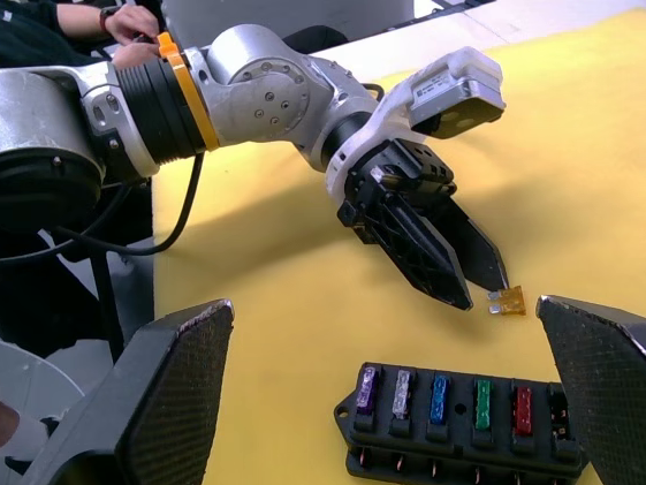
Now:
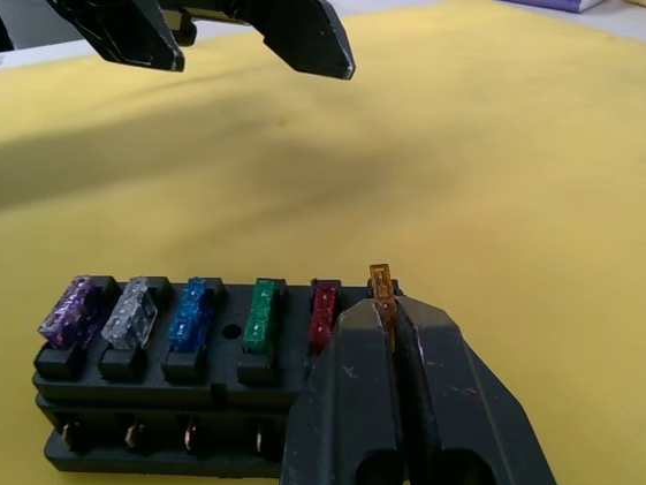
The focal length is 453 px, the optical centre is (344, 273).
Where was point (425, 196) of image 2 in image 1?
[568, 277]
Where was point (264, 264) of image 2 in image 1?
[439, 333]
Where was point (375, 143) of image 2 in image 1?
[525, 215]
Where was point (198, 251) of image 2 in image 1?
[389, 316]
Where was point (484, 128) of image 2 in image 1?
[628, 201]
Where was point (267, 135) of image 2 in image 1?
hidden
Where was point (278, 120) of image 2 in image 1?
hidden
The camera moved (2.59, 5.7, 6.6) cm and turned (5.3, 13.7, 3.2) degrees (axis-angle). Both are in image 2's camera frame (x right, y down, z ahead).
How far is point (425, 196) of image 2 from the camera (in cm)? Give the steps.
In image 1: (568, 277)
Lens distortion: small
With the camera's turn undone = (568, 277) rotated by (-5.3, -13.7, -3.2) degrees = (447, 308)
Shift in y = 308 − 196 = 112 px
Pixels from centre = 308 − 273 = 35 px
Depth = (focal length × move down − pixels from centre × move ahead) ÷ shift = (453 × 5.7 − 35 × 6.6) ÷ 112 = (2582.1 − 231) ÷ 112 = 2351.1 ÷ 112 = 21.0 cm
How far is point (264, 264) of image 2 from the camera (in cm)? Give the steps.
In image 1: (439, 333)
Lens distortion: small
With the camera's turn undone = (439, 333) rotated by (-5.3, -13.7, -3.2) degrees = (334, 372)
Shift in y = 372 − 264 = 108 px
Pixels from centre = 372 − 273 = 99 px
Depth = (focal length × move down − pixels from centre × move ahead) ÷ shift = (453 × 5.7 − 99 × 6.6) ÷ 108 = (2582.1 − 653.4) ÷ 108 = 1928.7 ÷ 108 = 17.9 cm
